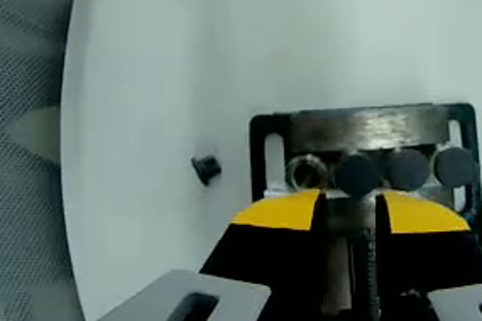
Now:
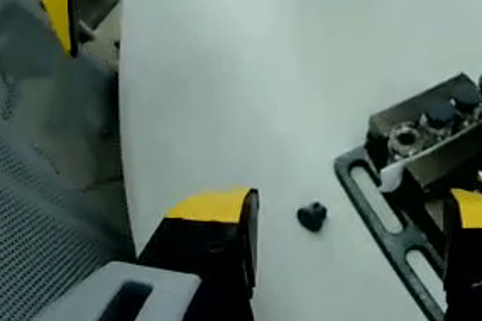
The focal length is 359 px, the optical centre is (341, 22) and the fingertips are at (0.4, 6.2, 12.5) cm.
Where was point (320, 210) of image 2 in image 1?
[214, 168]
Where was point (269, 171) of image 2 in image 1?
[188, 99]
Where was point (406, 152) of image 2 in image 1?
[297, 189]
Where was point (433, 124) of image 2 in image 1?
[343, 183]
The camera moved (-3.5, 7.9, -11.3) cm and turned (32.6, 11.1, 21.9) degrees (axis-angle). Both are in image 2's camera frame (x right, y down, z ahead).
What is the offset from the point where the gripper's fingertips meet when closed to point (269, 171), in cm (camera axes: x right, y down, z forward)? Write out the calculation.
Match in image 1: (188, 99)
Lens distortion: significant, but it mostly cancels in the depth
Without the rotation = (188, 99) rotated by (-32.6, -11.1, -21.9) degrees = (117, 529)
Disparity in y = 529 − 171 = 358 px
Pixels from centre = 529 − 22 = 507 px
Depth = (focal length × move down − pixels from centre × move ahead) ÷ disparity = (359 × 7.9 − 507 × (-11.3)) ÷ 358 = (2836.1 − (-5729.1)) ÷ 358 = 8565.2 ÷ 358 = 23.9 cm
Right of the camera ≈ -5.1 cm
Down from the camera ≈ 10.7 cm
From the fingertips = (right, down, depth) − fingertips = (-5.1, 10.7, 23.9) − (0.4, 6.2, 12.5) = (-5.5, 4.5, 11.4) cm
Between the fingers? no
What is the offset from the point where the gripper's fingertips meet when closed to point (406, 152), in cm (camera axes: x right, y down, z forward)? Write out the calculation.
Match in image 1: (297, 189)
Lens distortion: significant, but it mostly cancels in the depth
Without the rotation = (297, 189) rotated by (-32.6, -11.1, -21.9) degrees = (343, 627)
Disparity in y = 627 − 152 = 475 px
Pixels from centre = 627 − 22 = 605 px
Depth = (focal length × move down − pixels from centre × move ahead) ÷ disparity = (359 × 7.9 − 605 × (-11.3)) ÷ 475 = (2836.1 − (-6836.5)) ÷ 475 = 9672.6 ÷ 475 = 20.4 cm
Right of the camera ≈ 4.0 cm
Down from the camera ≈ 7.8 cm
From the fingertips = (right, down, depth) − fingertips = (4.0, 7.8, 20.4) − (0.4, 6.2, 12.5) = (3.6, 1.6, 7.9) cm
Between the fingers? no
